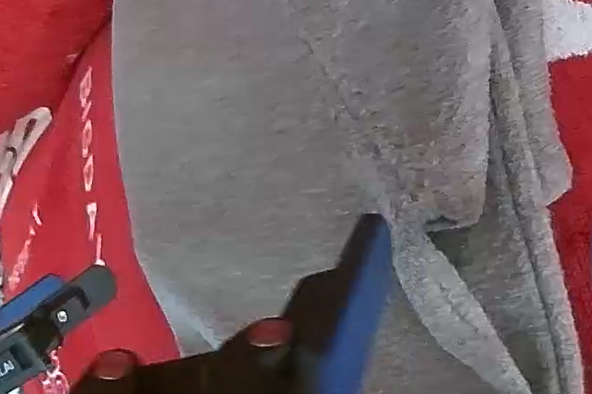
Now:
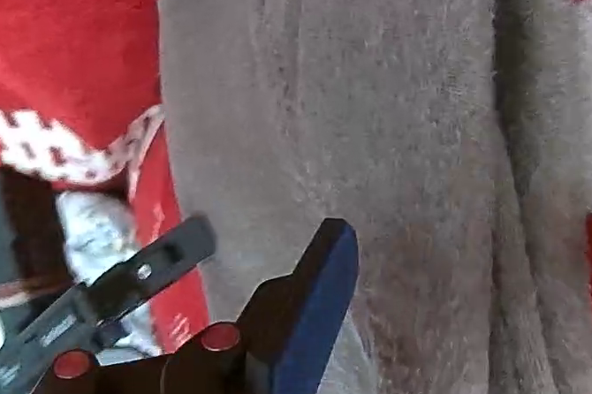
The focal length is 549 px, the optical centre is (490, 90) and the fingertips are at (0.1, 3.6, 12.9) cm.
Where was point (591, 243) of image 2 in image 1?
[551, 86]
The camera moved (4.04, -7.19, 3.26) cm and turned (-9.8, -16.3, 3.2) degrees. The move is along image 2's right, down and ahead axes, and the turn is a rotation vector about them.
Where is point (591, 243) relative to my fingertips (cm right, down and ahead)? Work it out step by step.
In image 1: (551, 86)
Lens distortion: small
With the camera's turn undone = (551, 86) rotated by (9.8, 16.3, -3.2) degrees = (719, -22)
Parallax in y = -22 − 243 = -265 px
Pixels from centre = -22 − 90 = -112 px
Depth = (focal length × move down − pixels from centre × move ahead) / parallax = (549 × (-7.19) − (-112) × 3.26) / (-265) = (-3947.31 − (-365.12)) / (-265) = -3582.19 / (-265) = 13.5 cm
Right of the camera ≈ 2.6 cm
Down from the camera ≈ 3.9 cm
From the fingertips = (right, down, depth) − fingertips = (2.6, 3.9, 13.5) − (0.1, 3.6, 12.9) = (2.5, 0.3, 0.6) cm
Would closing now pinch that exact spot? maybe
